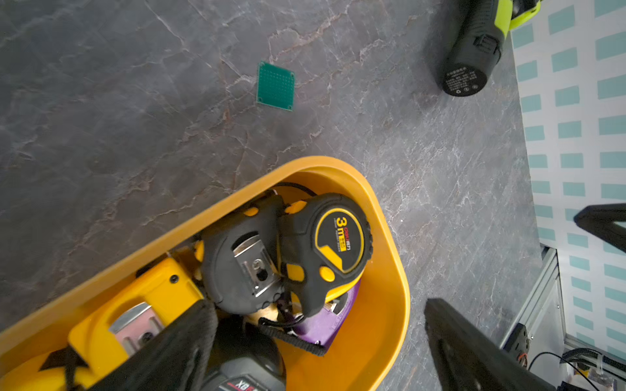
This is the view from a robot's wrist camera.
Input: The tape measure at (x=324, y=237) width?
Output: Probably around 0.067 m.
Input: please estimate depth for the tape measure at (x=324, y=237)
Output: Somewhere near 0.136 m.
